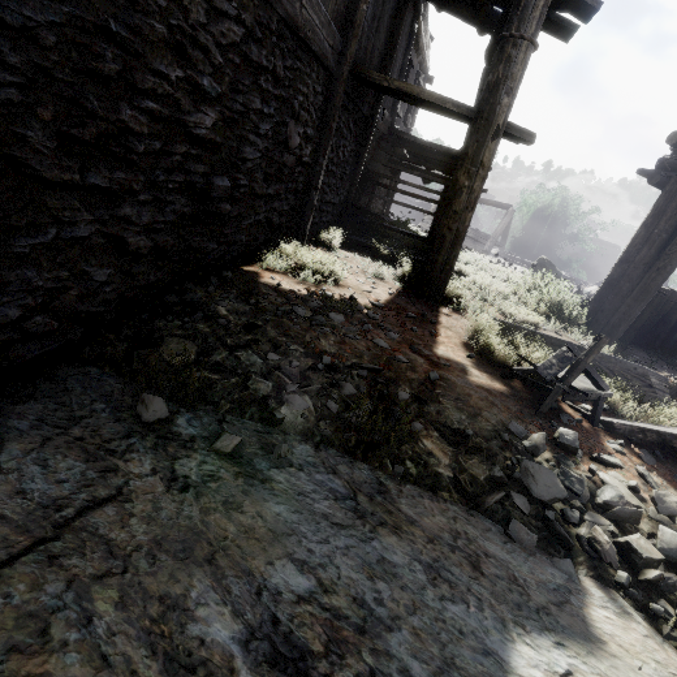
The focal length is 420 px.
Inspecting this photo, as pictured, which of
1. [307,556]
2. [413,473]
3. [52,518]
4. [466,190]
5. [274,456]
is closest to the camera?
[52,518]

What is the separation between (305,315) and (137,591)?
2.61 m

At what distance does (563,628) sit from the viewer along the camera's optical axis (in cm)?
186

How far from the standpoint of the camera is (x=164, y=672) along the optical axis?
1.15 m

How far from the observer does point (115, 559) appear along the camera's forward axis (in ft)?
4.60

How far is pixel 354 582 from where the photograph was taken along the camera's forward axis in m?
1.67

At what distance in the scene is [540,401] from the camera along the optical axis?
3.50 meters

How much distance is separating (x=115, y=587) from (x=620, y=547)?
252 centimetres

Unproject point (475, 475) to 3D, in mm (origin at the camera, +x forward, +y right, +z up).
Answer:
(2631, 847, -843)

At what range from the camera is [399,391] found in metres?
3.06

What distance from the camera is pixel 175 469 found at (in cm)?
191

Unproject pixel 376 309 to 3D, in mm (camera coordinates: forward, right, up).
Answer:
(4621, 422, 335)

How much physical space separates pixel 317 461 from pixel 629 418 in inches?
121

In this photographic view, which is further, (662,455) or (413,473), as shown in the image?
(662,455)

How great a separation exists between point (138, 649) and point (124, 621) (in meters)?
0.09

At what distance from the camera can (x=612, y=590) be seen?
223 centimetres

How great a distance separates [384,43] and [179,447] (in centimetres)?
758

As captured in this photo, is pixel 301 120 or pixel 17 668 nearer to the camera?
pixel 17 668

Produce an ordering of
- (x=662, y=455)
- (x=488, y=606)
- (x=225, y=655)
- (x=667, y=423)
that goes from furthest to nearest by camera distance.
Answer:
(x=667, y=423) > (x=662, y=455) > (x=488, y=606) > (x=225, y=655)

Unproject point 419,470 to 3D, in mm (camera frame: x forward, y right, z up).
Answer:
(2541, 485, -785)

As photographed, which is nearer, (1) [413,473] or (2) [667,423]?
(1) [413,473]

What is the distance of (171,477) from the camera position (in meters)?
1.85

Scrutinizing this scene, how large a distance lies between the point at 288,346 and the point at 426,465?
1292mm
